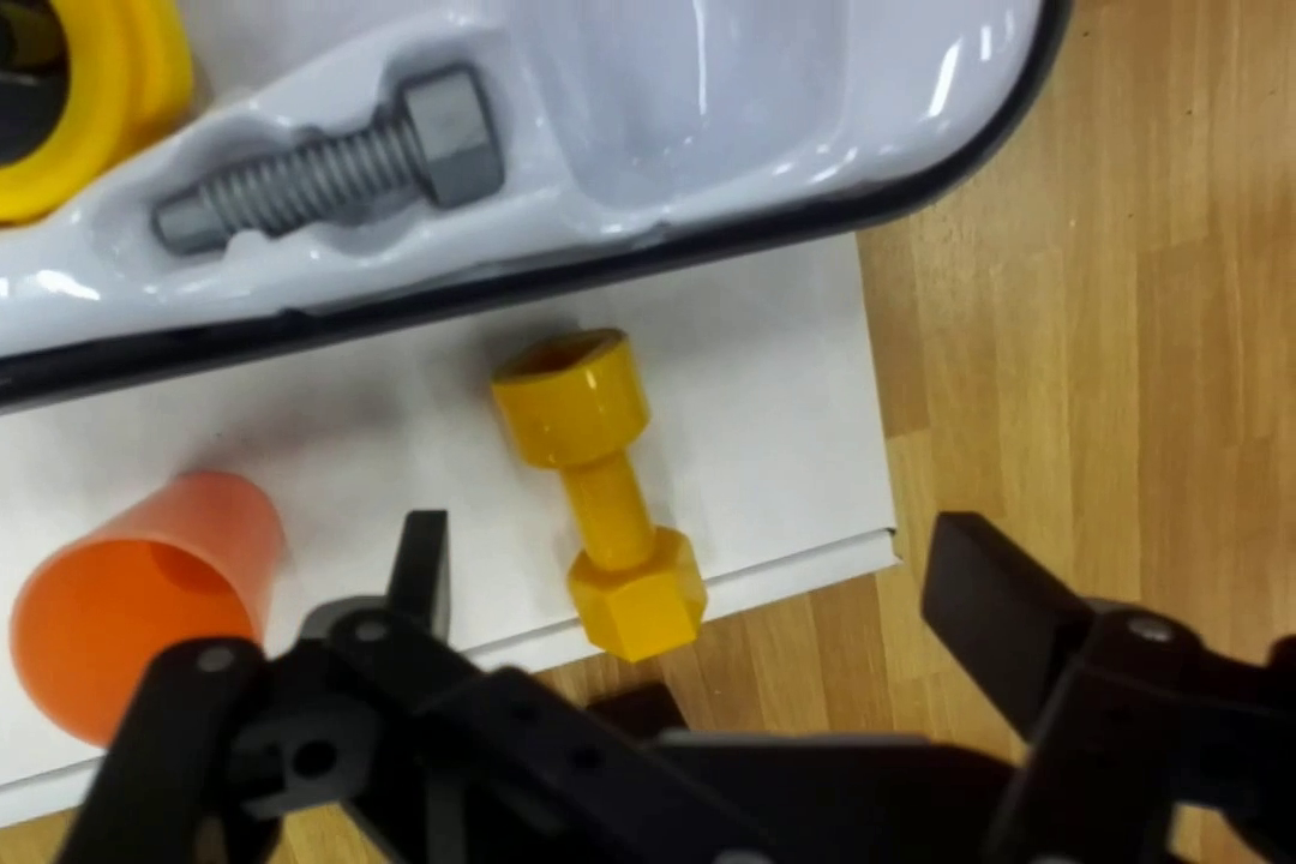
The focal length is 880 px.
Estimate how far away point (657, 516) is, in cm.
20.7
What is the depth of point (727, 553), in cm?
21.1
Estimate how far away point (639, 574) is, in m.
0.183
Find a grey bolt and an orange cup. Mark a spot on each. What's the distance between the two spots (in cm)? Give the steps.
Grey bolt: at (429, 148), depth ≈ 12.8 cm
Orange cup: at (157, 583), depth ≈ 19.5 cm
Difference across the image ≈ 10.1 cm
Depth difference = 19.5 − 12.8 = 6.7 cm
Straight-line distance = √(difference across the image² + depth difference²) = √(10.1² + 6.7²) = 12.1 cm
